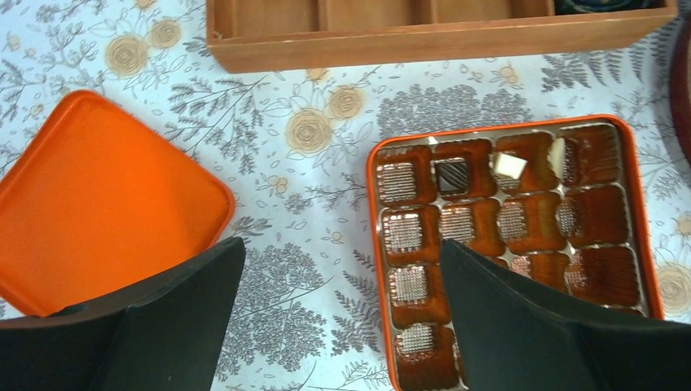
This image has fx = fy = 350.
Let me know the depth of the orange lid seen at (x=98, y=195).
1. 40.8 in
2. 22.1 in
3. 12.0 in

3

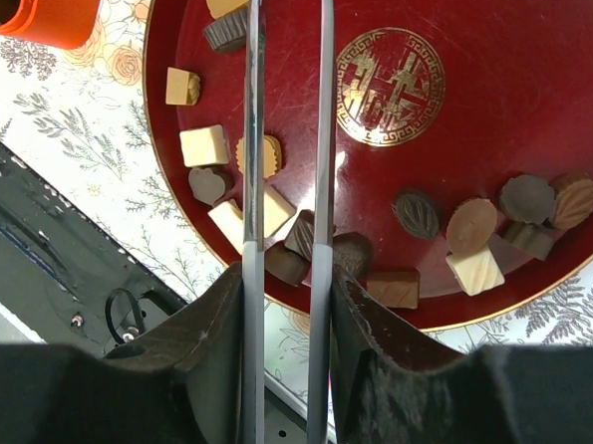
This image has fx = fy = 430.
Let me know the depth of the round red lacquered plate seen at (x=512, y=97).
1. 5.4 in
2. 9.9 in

2

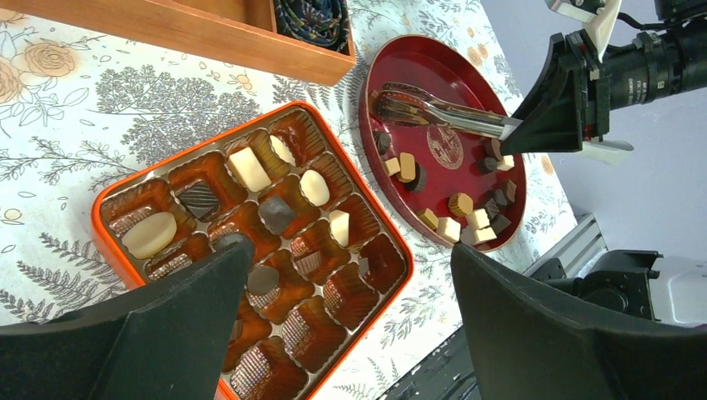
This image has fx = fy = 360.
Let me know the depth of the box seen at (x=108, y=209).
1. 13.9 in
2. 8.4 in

2

